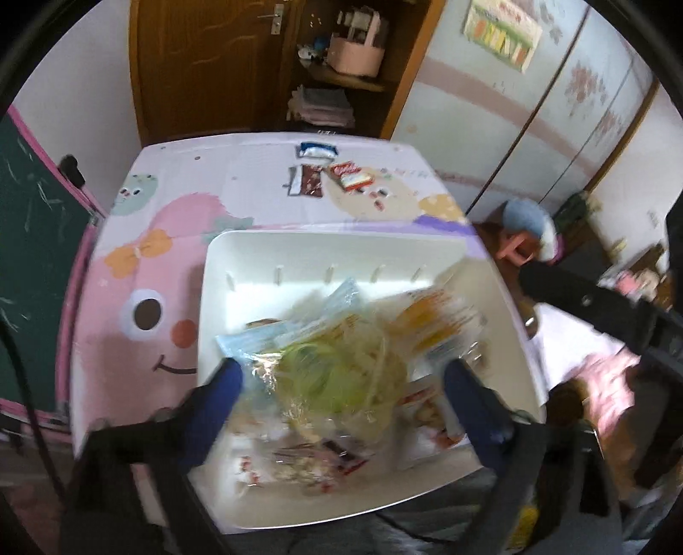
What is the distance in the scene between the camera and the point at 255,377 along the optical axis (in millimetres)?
198

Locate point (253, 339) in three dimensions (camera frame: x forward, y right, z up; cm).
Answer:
(20.6, -7.1, -4.1)

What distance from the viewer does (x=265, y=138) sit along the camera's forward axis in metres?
0.47

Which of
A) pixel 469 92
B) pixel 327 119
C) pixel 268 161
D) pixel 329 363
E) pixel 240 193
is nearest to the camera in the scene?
pixel 329 363

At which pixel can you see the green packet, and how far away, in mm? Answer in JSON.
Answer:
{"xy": [333, 376], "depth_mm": 199}

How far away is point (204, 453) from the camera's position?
0.07m

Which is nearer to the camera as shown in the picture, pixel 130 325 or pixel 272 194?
pixel 130 325

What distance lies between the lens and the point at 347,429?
0.18m

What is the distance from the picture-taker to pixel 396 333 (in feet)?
0.81

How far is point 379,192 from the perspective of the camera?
44.4cm

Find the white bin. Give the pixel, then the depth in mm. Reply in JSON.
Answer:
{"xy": [222, 299], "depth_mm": 252}

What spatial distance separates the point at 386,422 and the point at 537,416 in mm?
178

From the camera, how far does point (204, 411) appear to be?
7.4cm

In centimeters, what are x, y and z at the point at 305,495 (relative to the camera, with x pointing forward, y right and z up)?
(18.0, -3.1, -18.3)

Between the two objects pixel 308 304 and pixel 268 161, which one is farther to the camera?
pixel 268 161

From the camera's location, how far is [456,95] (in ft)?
2.54

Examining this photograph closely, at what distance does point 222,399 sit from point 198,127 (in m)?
1.68

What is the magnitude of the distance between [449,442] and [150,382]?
1.038ft

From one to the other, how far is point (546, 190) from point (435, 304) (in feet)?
6.58
